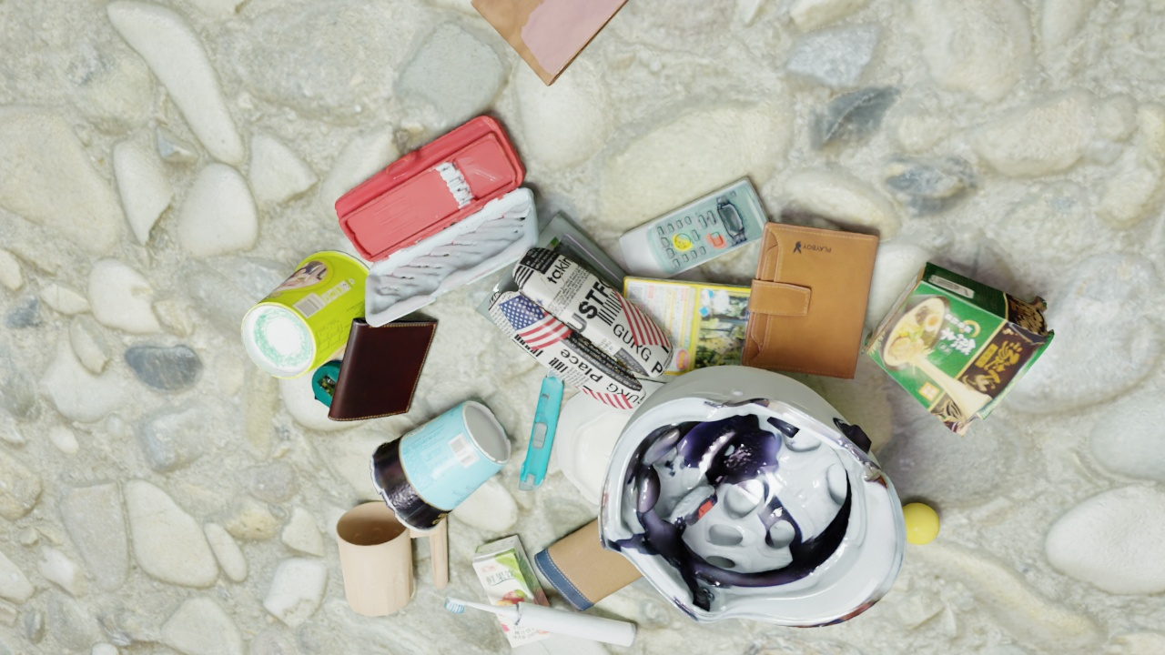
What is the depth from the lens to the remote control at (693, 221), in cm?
77.0
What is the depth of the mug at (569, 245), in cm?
80.1
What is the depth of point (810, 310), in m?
0.72
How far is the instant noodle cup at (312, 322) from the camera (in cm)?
84.7
